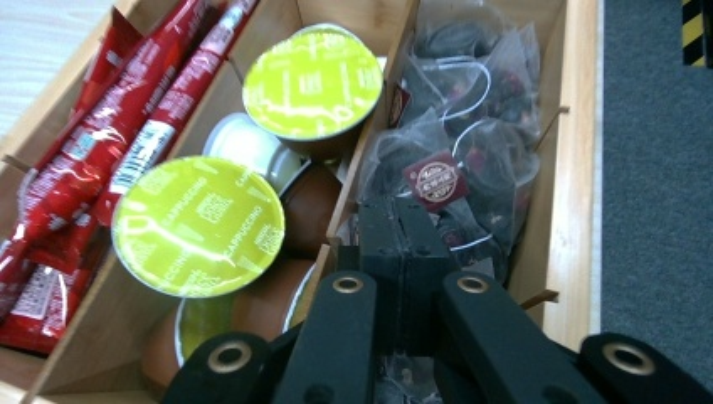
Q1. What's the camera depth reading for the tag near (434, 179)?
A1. 14.3 cm

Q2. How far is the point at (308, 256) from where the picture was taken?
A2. 15.2 cm

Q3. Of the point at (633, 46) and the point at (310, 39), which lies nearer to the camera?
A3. the point at (310, 39)

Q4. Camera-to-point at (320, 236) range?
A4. 14.8 cm

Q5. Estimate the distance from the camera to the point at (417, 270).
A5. 7.9 cm

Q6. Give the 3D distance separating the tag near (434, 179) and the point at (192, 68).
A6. 11.7 cm

